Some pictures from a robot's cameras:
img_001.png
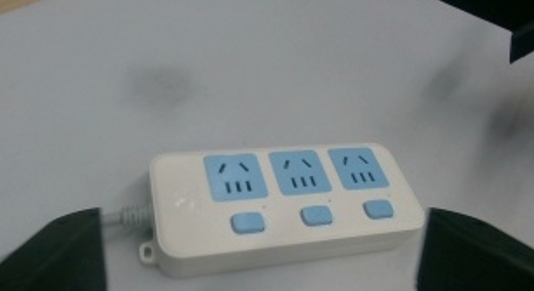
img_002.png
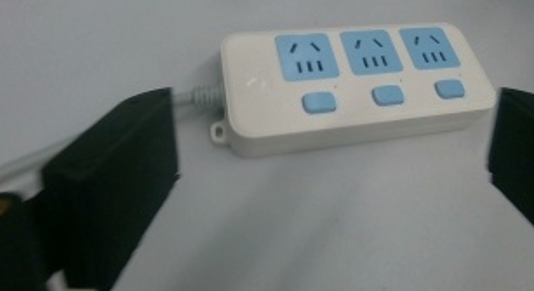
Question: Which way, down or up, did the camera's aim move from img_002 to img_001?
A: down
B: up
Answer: B

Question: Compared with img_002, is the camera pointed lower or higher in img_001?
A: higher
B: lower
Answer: A

